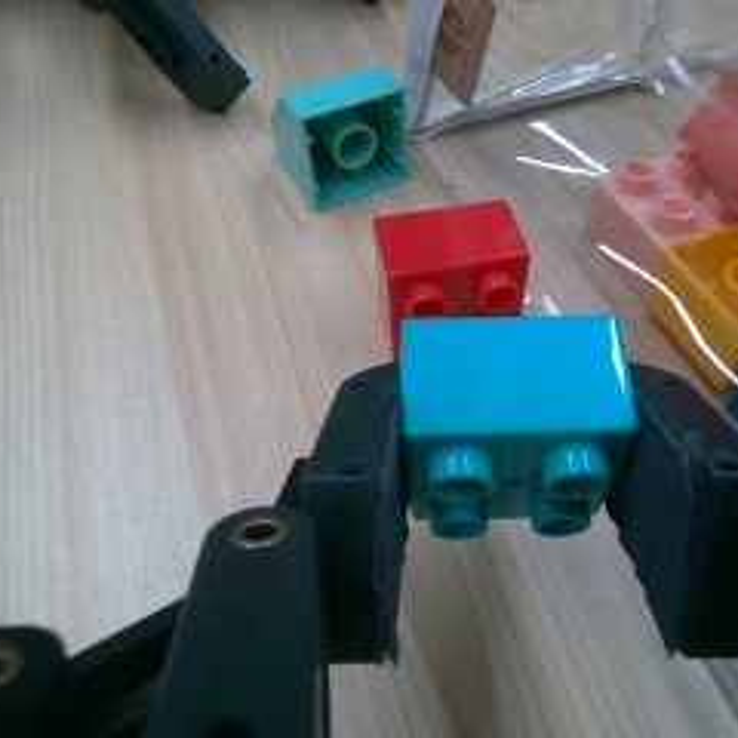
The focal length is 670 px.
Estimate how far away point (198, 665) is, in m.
0.050
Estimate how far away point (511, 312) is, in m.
0.151
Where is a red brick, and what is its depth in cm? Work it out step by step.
Position in the image: (450, 256)
Edge pixels: (385, 286), (527, 264)
Size in pixels = sqrt((527 - 385)^2 + (286 - 264)^2) = 144 px
Real size ≈ 3.1 cm
Depth = focal length * real size / size in pixels = 670 * 3.1 / 144 = 14.4 cm
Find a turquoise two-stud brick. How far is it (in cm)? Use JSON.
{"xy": [511, 395], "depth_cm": 8.1}
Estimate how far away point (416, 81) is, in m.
0.199
